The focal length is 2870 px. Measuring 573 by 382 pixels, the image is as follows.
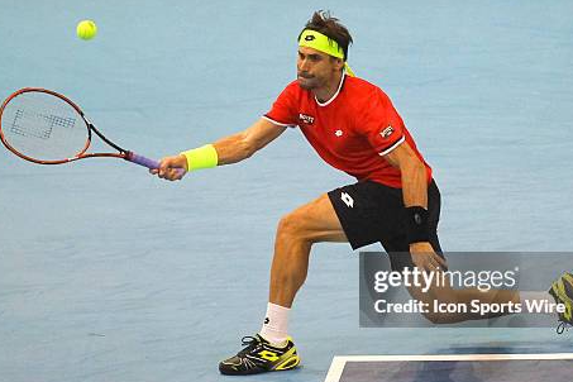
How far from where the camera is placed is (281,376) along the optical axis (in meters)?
15.0

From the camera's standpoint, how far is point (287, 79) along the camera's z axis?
27.6m

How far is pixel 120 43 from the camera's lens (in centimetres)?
2949

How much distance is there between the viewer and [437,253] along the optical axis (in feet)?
48.3

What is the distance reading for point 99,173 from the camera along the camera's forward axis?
22.8m

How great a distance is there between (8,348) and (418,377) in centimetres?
235

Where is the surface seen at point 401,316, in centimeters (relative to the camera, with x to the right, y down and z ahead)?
(67, 73, 1667)

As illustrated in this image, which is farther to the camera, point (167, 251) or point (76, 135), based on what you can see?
point (167, 251)

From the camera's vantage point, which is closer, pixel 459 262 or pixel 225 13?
pixel 459 262

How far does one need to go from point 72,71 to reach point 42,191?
620 cm

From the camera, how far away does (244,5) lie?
102ft

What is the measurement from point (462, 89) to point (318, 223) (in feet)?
39.4

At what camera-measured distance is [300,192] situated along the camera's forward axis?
21422 mm

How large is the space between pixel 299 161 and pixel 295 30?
22.6 ft

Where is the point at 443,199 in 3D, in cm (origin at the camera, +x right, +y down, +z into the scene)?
(114, 6, 2095)

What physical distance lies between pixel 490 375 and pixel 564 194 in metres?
6.34

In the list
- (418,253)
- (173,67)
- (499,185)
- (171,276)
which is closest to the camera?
(418,253)

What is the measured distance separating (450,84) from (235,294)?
10094 mm

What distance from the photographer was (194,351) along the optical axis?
1561 cm

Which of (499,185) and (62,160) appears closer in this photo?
(62,160)

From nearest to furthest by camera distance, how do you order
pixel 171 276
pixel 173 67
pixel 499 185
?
pixel 171 276
pixel 499 185
pixel 173 67

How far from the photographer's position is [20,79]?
27461mm

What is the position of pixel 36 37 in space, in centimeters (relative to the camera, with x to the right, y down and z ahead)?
(-258, -158, 2959)
